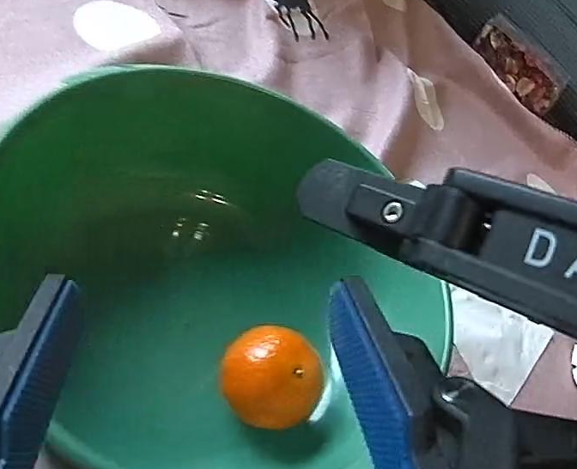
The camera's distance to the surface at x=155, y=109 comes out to 0.248 m.
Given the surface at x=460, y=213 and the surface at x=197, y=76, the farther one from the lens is the surface at x=197, y=76.
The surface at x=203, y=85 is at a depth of 0.251 m.
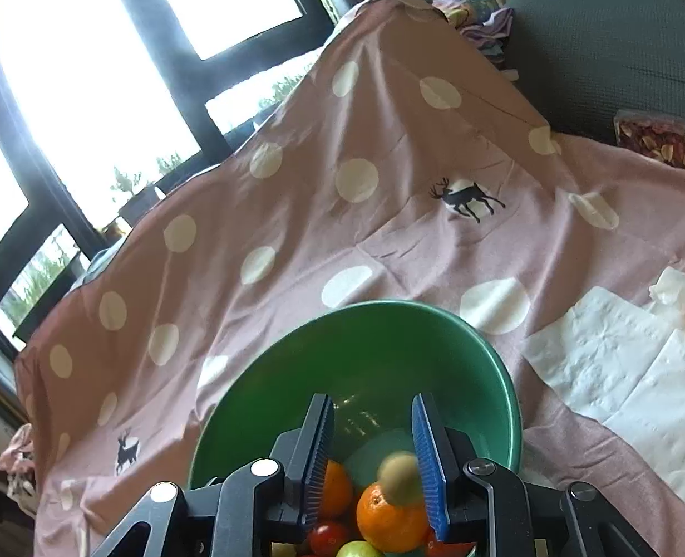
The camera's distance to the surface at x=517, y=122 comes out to 0.442 m.
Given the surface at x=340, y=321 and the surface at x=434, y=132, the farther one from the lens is the surface at x=434, y=132.
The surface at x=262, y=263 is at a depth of 0.507 m.
